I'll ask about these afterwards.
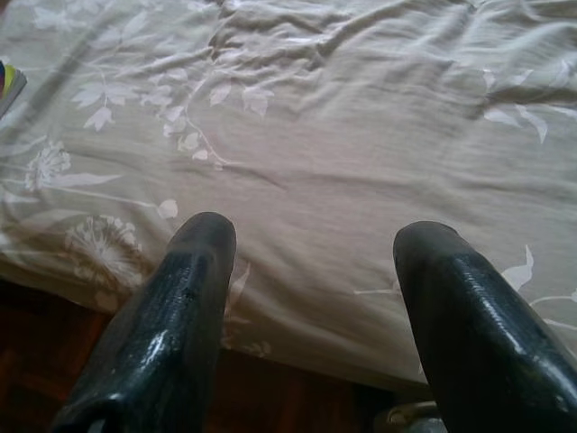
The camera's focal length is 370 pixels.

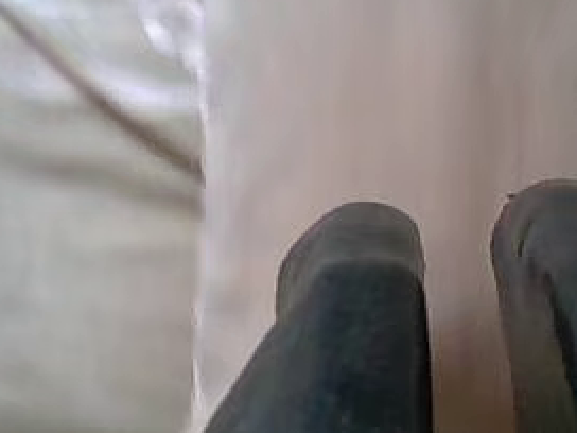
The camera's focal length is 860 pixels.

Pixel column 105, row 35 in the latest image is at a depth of 10.5 inches.
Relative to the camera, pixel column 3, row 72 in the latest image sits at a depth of 10.7 inches.
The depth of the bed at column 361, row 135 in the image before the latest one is 14.1 inches.
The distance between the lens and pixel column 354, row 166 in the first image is 13.7 inches.
